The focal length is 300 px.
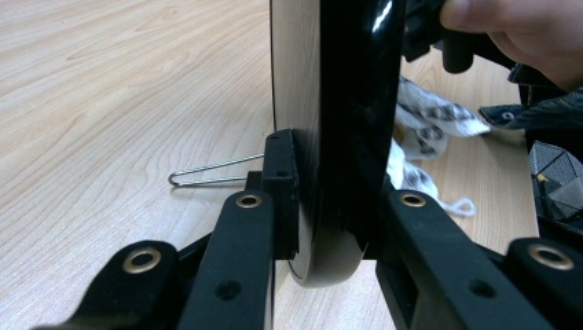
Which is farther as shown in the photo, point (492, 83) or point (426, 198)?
point (492, 83)

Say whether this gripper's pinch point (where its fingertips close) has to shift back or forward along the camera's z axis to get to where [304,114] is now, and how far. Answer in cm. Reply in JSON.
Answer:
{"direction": "back", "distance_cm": 2.8}

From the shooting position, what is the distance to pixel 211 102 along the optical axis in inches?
10.23

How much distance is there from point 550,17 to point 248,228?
20.2 centimetres

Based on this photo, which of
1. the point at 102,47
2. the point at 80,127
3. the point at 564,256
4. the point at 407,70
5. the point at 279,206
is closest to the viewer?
the point at 564,256

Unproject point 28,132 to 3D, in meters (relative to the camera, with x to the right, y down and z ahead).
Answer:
(-0.180, -0.022, 0.203)

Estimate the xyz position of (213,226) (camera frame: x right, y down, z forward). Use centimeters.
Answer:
(-4.9, 3.9, 18.9)

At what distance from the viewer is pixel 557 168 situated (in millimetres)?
1221

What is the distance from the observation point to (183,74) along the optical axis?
0.904 ft

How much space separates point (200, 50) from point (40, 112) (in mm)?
150

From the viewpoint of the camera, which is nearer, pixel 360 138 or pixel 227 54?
pixel 360 138

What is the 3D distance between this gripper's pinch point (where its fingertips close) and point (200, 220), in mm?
109

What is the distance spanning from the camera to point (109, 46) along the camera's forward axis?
0.924 feet

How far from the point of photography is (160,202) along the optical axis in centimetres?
19.0

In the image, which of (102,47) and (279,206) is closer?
(279,206)

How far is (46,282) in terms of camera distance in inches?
5.87

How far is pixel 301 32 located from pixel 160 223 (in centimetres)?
15.3

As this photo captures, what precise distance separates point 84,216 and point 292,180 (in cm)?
15.5

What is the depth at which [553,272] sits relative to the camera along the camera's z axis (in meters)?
0.055

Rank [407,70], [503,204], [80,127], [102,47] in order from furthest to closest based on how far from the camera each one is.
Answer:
[407,70] > [102,47] > [503,204] > [80,127]

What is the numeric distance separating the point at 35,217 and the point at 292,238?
0.548 ft

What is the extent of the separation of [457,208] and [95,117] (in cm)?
28.9

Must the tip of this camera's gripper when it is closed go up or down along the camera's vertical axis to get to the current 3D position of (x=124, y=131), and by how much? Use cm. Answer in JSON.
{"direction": "up", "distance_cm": 2.1}

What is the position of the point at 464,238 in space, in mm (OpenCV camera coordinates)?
(37, 16, 63)

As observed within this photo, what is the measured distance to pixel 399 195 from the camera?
0.261ft

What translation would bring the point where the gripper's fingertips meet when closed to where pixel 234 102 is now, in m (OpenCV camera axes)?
(-0.055, -0.051, 0.158)

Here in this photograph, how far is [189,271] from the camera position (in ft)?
0.225
